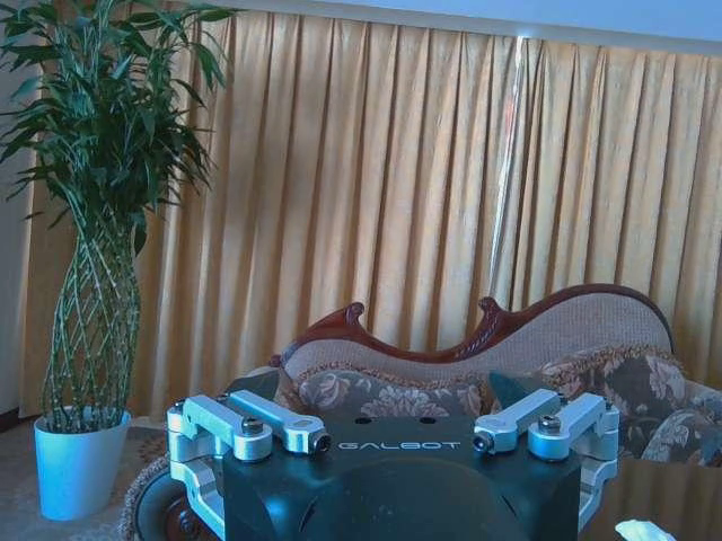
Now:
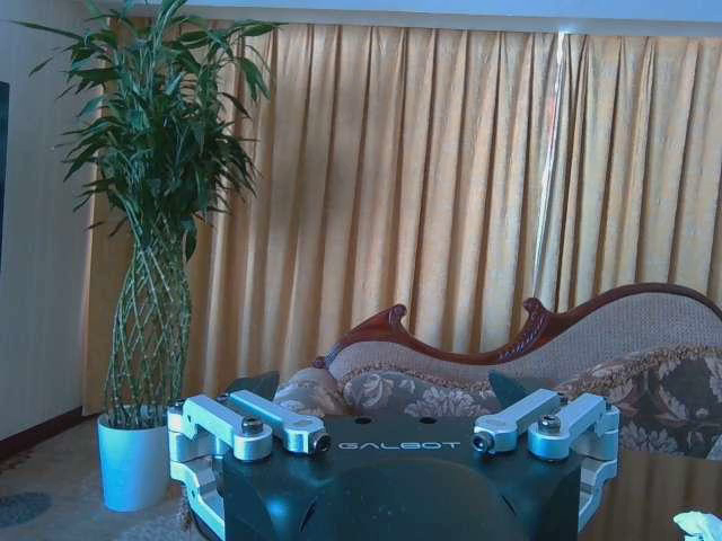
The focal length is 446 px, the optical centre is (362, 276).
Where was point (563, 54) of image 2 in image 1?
[521, 58]
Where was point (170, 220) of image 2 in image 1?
[118, 212]
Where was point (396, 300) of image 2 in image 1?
[354, 298]
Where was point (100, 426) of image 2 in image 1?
[38, 430]
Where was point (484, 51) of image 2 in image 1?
[446, 50]
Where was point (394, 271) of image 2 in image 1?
[353, 268]
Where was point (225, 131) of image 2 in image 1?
[177, 120]
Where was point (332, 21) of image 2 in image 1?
[294, 11]
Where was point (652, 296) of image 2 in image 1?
[600, 297]
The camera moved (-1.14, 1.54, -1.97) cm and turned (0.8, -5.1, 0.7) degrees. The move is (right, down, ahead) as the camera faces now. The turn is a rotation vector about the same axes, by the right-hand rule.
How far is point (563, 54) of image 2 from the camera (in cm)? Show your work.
In image 1: (521, 58)
Lens distortion: small
Corrected for the turn = (521, 58) rotated by (-0.8, 5.1, -0.7) degrees = (563, 56)
Disparity in y = 56 - 54 = 2 px, too small to triangulate
Depth ≈ 234.2 cm
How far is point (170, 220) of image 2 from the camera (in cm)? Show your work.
In image 1: (118, 212)
Lens distortion: small
Corrected for the turn = (118, 212) rotated by (-0.8, 5.1, -0.7) degrees = (167, 224)
Disparity in y = 224 - 220 = 4 px, too small to triangulate
Depth ≈ 183.0 cm
